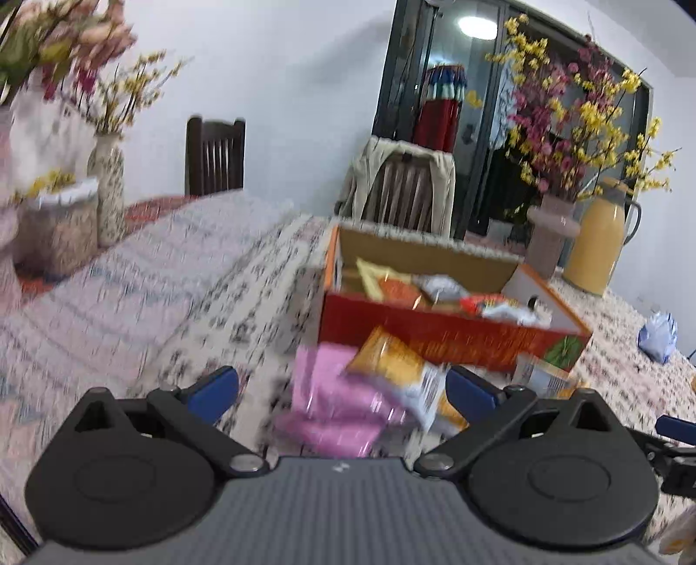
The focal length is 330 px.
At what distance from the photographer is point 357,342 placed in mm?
310

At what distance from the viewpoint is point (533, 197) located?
3.289m

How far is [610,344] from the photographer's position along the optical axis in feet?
1.444

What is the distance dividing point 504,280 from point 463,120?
206.5 centimetres

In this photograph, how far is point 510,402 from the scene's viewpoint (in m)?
0.083

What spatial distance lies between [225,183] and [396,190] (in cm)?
78.9

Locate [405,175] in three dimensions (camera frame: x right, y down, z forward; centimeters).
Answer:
(29.6, -54.0, 148.0)

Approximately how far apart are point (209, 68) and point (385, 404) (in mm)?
1088

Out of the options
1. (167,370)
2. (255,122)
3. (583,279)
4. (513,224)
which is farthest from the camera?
(513,224)

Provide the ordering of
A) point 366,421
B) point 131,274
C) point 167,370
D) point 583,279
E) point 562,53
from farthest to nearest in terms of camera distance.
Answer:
point 562,53
point 583,279
point 131,274
point 167,370
point 366,421

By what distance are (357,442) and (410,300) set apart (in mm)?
225

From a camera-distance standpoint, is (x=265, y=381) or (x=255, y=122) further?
(x=255, y=122)

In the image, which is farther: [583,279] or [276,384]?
[583,279]

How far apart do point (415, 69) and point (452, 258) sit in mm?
1892

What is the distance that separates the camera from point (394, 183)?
1489 millimetres

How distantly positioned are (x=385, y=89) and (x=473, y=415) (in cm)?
219.2

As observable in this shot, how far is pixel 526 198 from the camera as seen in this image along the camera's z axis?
3289mm

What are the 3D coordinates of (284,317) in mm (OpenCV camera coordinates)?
(-68, 33, 367)

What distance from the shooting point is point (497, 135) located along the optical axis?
7.464 ft

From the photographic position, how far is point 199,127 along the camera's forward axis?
83.4cm

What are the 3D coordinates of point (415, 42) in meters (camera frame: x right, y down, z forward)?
(0.479, -1.632, 1.664)

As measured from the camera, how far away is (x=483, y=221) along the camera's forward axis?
3.444 meters

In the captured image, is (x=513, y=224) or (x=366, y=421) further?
(x=513, y=224)
